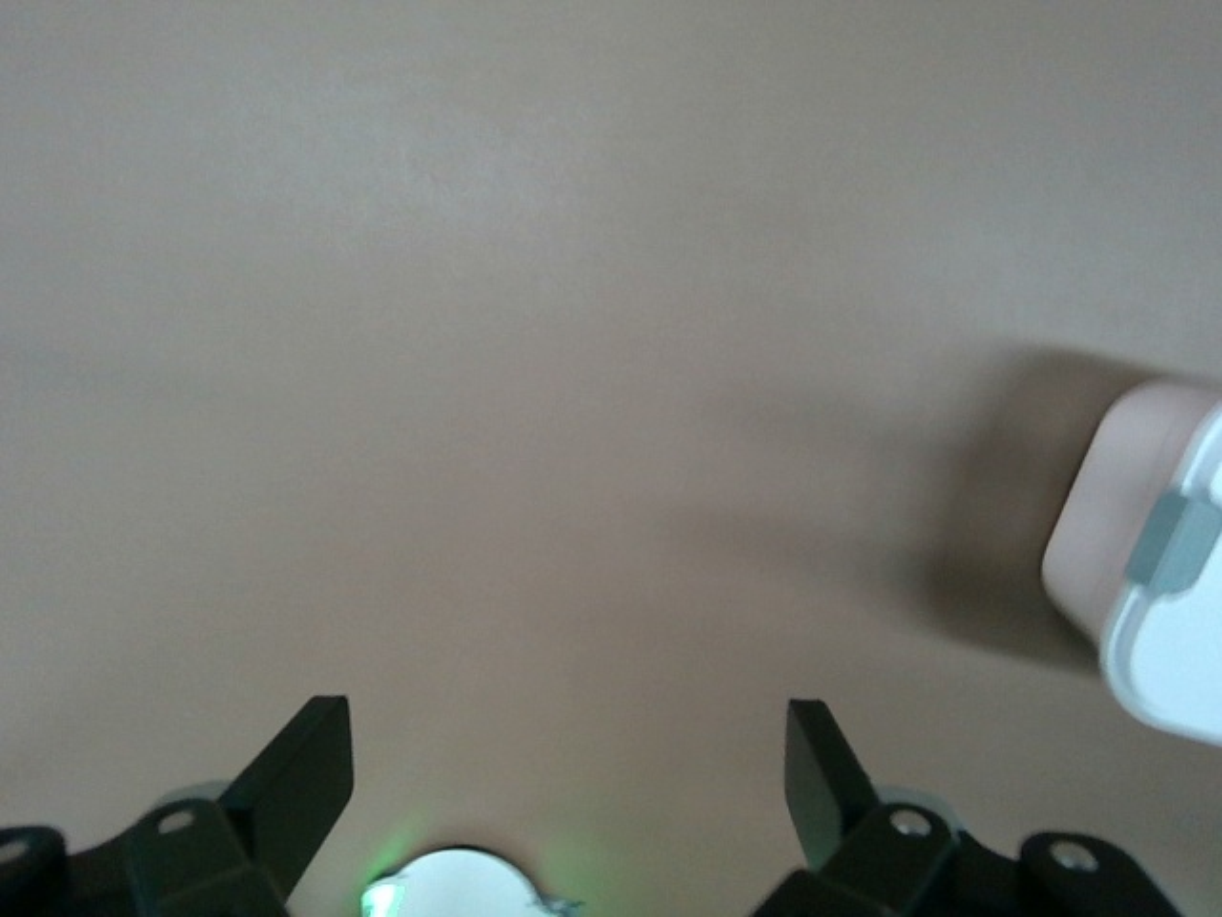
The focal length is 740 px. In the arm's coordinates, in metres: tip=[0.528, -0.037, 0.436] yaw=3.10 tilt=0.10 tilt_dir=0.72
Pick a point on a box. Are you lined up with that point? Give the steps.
Box: at (1165, 572)
Going straight down, the gripper lands at: (644, 460)
Error right in the picture ~ 0.323 m
Error up in the picture ~ -0.054 m
Picture right, in the arm's axes = (cos(yaw), sin(yaw)) = (cos(3.10), sin(3.10)) = (-0.999, 0.042)
Picture up, in the arm's axes = (-sin(yaw), cos(yaw)) = (-0.042, -0.999)
Move = error right * picture right + error up * picture up = 0.323 * (-0.999, 0.042) + (-0.054) * (-0.042, -0.999) = (-0.320, 0.068) m
Goal = tip + move = (0.528, -0.037) + (-0.320, 0.068) = (0.208, 0.031) m
Distance to move = sqrt((-0.320)**2 + 0.068**2) = 0.327 m
Lined up (within 0.02 m)? 0.327 >= 0.02, so no
